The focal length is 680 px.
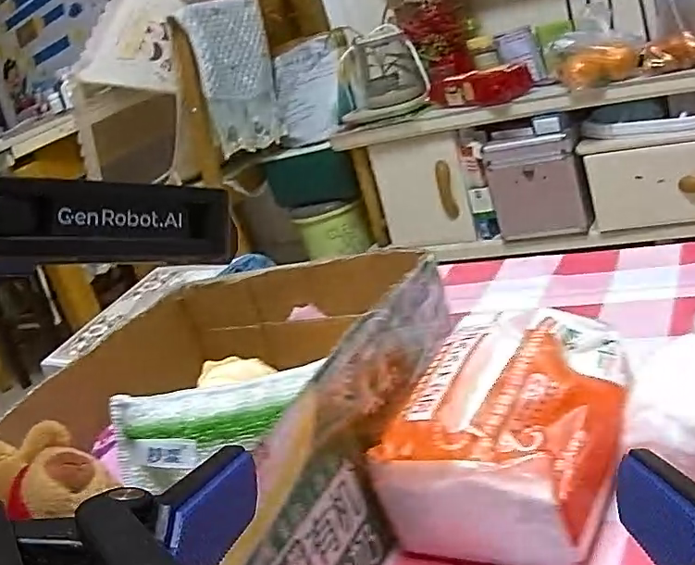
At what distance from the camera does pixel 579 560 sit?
25.3 centimetres

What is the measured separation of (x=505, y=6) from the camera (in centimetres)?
155.2

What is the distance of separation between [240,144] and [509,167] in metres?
0.670

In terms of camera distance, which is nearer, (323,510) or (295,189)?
(323,510)

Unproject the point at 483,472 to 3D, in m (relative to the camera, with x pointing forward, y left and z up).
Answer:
(0.256, -0.050, -0.072)

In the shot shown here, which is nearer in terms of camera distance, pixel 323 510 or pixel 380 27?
pixel 323 510

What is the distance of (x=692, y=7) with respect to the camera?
1.150 metres

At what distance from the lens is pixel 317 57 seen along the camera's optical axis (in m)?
1.828

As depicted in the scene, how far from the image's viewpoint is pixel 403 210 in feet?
5.339

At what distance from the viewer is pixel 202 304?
496mm

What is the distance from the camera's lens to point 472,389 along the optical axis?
0.295 meters

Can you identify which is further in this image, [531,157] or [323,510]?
[531,157]

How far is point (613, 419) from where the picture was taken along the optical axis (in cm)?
27.8

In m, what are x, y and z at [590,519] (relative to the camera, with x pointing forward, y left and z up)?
(0.262, -0.097, -0.096)

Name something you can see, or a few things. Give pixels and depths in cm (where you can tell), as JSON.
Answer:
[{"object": "packet", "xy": [209, 408]}, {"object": "orange tissue pack", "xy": [504, 436], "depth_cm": 26.6}, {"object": "box", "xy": [329, 446], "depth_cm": 27.0}]

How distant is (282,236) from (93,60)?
2.588 ft

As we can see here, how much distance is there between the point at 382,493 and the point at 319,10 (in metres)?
1.785

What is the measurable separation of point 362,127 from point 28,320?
45.34 inches
